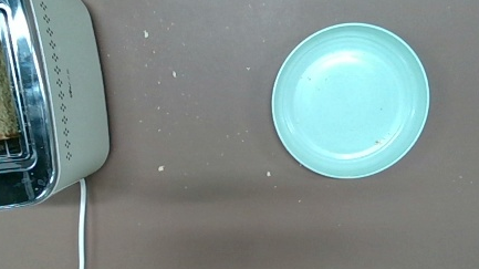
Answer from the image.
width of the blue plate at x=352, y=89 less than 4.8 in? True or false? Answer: false
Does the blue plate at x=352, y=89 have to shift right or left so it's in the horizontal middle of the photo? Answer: left
